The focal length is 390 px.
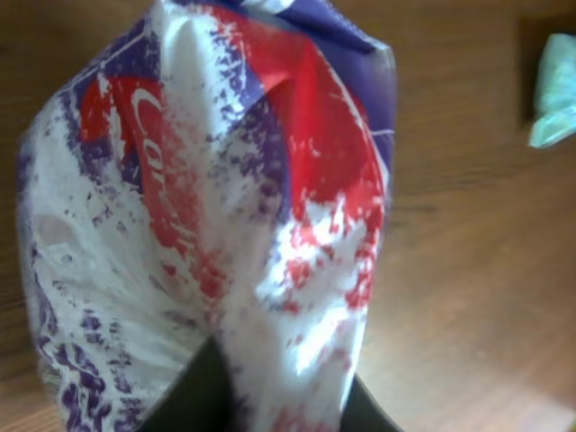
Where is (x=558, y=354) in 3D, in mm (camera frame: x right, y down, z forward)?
(307, 158, 463)

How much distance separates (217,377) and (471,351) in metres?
0.341

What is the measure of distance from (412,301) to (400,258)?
39 millimetres

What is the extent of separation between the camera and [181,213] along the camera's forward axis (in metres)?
0.075

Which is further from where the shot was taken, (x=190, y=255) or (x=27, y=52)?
(x=27, y=52)

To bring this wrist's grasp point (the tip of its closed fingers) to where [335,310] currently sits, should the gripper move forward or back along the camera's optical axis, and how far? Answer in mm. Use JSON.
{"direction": "back", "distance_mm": 31}

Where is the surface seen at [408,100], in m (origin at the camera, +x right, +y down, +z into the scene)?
(0.076, -0.073, 0.250)

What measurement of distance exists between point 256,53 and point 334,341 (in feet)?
0.174

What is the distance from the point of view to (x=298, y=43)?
0.248 ft

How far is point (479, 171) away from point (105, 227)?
29.2cm

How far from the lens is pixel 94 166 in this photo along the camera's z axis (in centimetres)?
8.7

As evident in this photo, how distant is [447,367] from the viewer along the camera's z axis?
0.331 m

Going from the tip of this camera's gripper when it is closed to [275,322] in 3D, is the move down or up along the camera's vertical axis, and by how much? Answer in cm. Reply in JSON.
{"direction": "up", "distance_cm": 1.8}

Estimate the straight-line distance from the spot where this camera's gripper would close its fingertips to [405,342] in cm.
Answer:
22.5

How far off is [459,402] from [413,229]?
0.606 feet

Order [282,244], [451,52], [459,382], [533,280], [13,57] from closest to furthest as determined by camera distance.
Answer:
[282,244], [13,57], [451,52], [459,382], [533,280]

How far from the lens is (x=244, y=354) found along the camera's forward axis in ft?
0.207

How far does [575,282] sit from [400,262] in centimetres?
30.6

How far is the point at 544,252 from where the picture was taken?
1.302ft

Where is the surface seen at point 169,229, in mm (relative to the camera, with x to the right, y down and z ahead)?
(-24, 3, 78)

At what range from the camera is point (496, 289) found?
0.356m

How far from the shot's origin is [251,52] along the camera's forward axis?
0.072 m

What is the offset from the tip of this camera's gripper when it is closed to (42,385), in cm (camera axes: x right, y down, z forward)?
(-9.5, 3.6, 6.0)

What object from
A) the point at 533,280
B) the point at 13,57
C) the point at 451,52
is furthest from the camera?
the point at 533,280

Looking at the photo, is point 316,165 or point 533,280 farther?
point 533,280

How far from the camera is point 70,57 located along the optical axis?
0.141 meters
